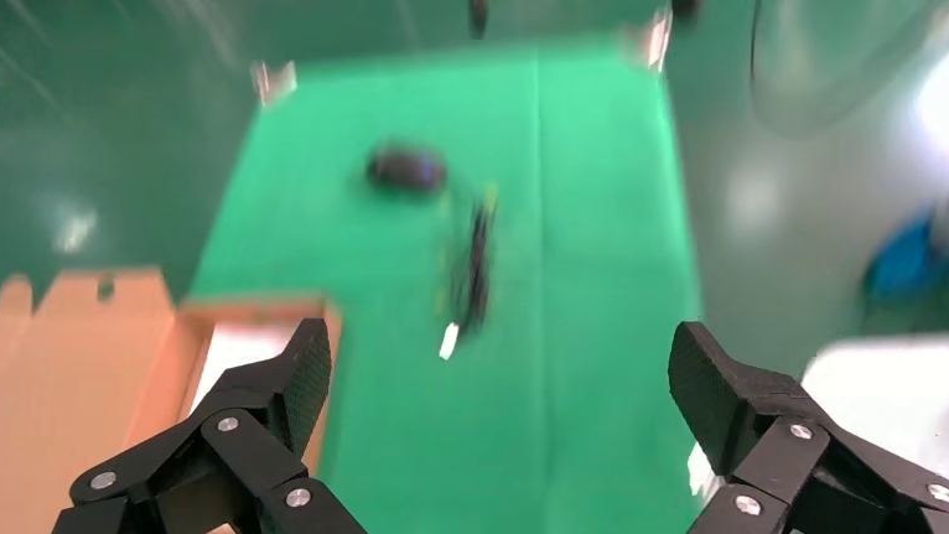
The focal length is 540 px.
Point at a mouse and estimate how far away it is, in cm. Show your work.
Pixel: (405, 167)
Edge pixels: (369, 162), (446, 174)
Span in pixels = sqrt((446 - 369)^2 + (174 - 162)^2) = 78 px
Physical span: about 9.5 cm
Distance = focal length * physical span / span in pixels = 540 * 9.5 / 78 = 65.8 cm
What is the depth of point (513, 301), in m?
0.570
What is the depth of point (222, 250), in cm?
66.0
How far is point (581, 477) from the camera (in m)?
0.475
